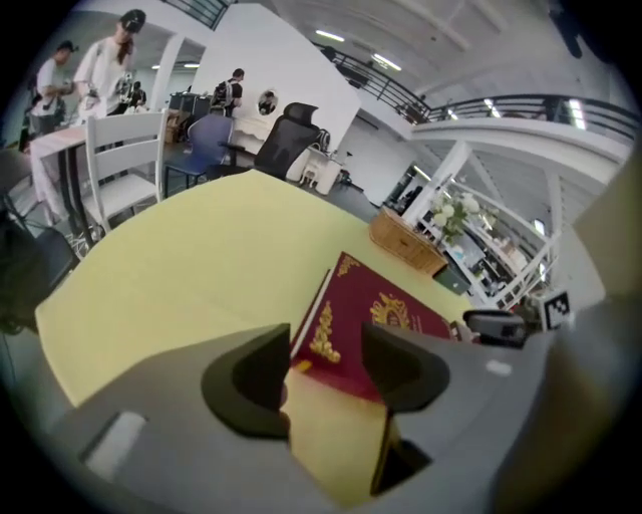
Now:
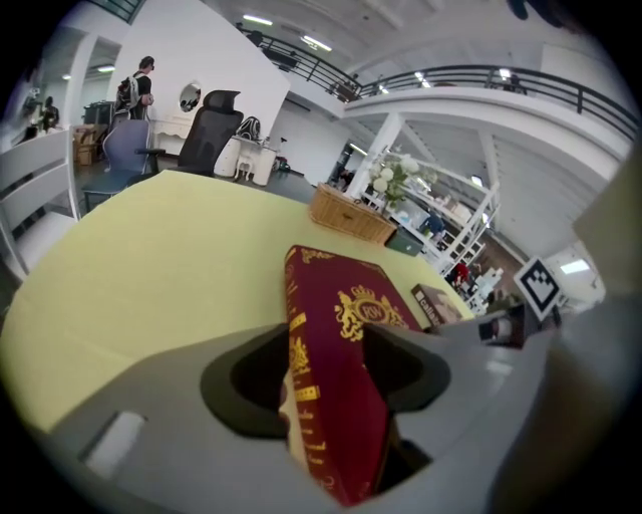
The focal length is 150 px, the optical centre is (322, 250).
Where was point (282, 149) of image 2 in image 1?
[347, 162]
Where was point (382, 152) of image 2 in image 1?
[446, 180]
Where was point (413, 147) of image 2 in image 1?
[479, 179]
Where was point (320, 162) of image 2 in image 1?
[382, 180]
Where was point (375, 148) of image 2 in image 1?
[439, 174]
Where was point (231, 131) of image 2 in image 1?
[306, 142]
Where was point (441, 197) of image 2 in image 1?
[500, 238]
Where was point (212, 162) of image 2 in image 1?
[286, 167]
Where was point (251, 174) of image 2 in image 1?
[315, 182]
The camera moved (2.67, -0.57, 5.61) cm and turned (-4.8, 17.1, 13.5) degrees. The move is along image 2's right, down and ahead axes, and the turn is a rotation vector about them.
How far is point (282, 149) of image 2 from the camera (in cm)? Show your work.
Match in image 1: (347, 162)
Lens distortion: too large to triangulate
Estimated depth ≈ 438.0 cm
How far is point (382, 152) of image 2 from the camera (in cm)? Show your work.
Match in image 1: (446, 180)
Lens distortion: too large to triangulate
Estimated depth ≈ 242.5 cm
